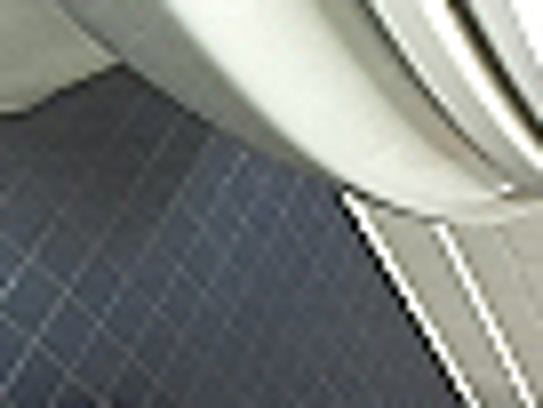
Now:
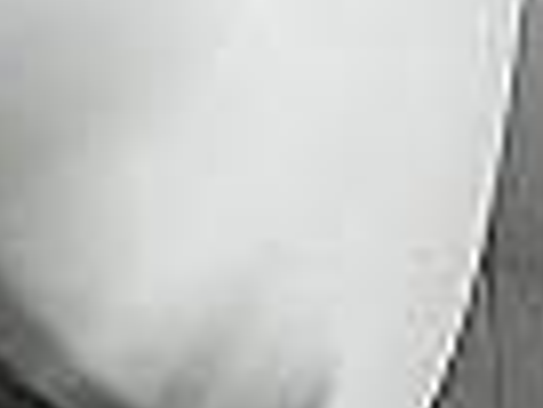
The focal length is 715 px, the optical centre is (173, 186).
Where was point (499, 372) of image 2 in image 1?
out of view
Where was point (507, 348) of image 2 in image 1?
out of view
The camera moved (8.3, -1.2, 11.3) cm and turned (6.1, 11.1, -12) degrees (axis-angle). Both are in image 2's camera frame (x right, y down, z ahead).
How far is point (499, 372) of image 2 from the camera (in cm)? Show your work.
Match in image 1: out of view, so can't triangulate
Estimated depth ≈ 62.9 cm
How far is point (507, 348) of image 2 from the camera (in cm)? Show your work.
Match in image 1: out of view, so can't triangulate
Estimated depth ≈ 60.9 cm
